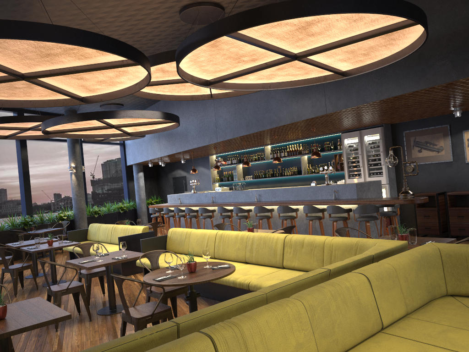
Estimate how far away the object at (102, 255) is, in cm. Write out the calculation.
Edges: (96, 255), (109, 254)
Real size ≈ 19.3 cm
Size in the image = √((109 - 96)² + (255 - 254)²) = 13 px
Focal length ≈ 410 px
Depth = focal length × real size / size in the image = 410 × 19.3 / 13 = 608.7 cm
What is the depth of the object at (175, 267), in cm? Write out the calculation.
Edges: (165, 267), (185, 265)
Real size ≈ 24.3 cm
Size in the image = √((185 - 165)² + (267 - 265)²) = 20 px
Depth = focal length × real size / size in the image = 410 × 24.3 / 20 = 498.1 cm
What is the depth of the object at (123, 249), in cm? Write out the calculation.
Edges: (122, 241), (124, 256)
Real size ≈ 22.8 cm
Size in the image = √((124 - 122)² + (256 - 241)²) = 15 px
Depth = focal length × real size / size in the image = 410 × 22.8 / 15 = 623.2 cm
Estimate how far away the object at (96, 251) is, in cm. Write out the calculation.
Edges: (96, 243), (97, 257)
Real size ≈ 20.4 cm
Size in the image = √((97 - 96)² + (257 - 243)²) = 14 px
Depth = focal length × real size / size in the image = 410 × 20.4 / 14 = 597.4 cm
